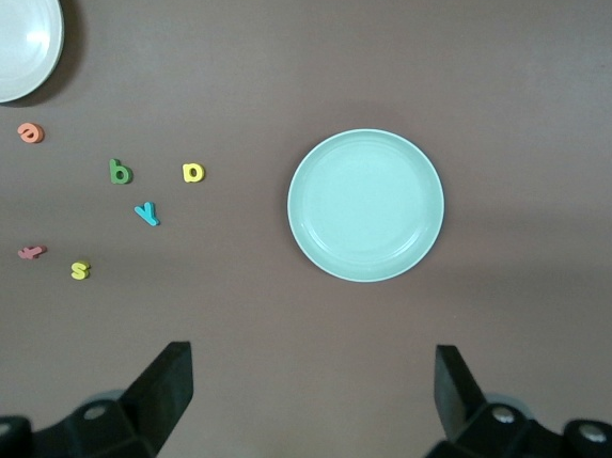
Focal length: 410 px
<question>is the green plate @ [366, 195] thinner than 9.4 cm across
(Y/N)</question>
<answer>N.</answer>
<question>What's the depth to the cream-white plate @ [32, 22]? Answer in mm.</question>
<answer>507 mm.</answer>
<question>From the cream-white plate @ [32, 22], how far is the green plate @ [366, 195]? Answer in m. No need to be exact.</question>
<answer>0.47 m.</answer>
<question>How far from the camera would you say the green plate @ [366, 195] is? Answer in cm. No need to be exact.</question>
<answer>54 cm.</answer>
